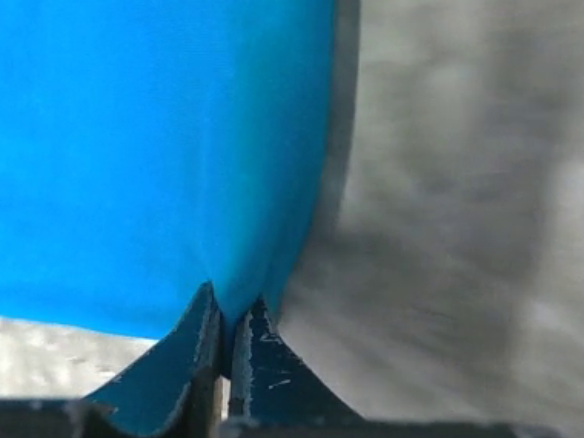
- the spot at (11, 139) camera depth: 7.6 in
- the spot at (315, 312) to the spot at (126, 411) depth separation: 3.2 in
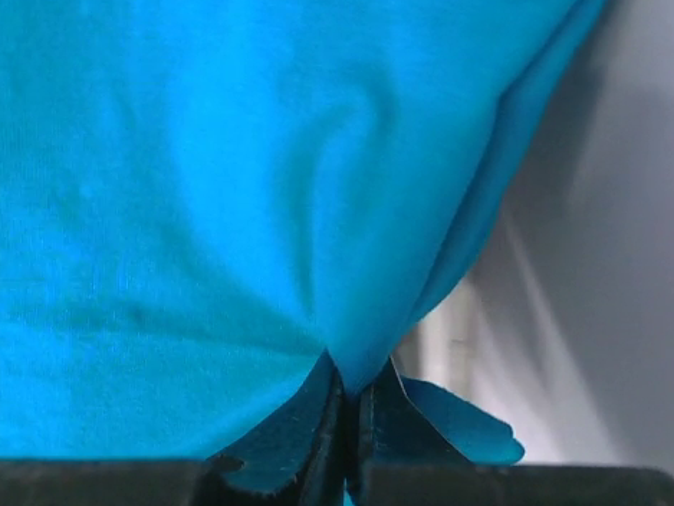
- the spot at (408, 222) camera depth: 4.8 in
- the spot at (272, 314) to the spot at (325, 173) depth separation: 0.9 in
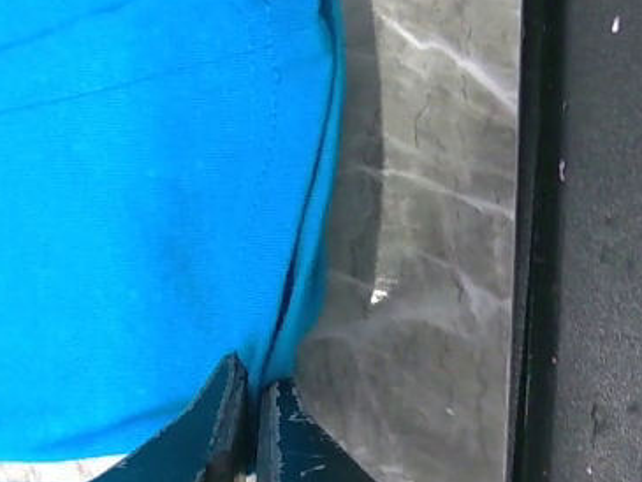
- the spot at (641, 438) camera depth: 5.3 in
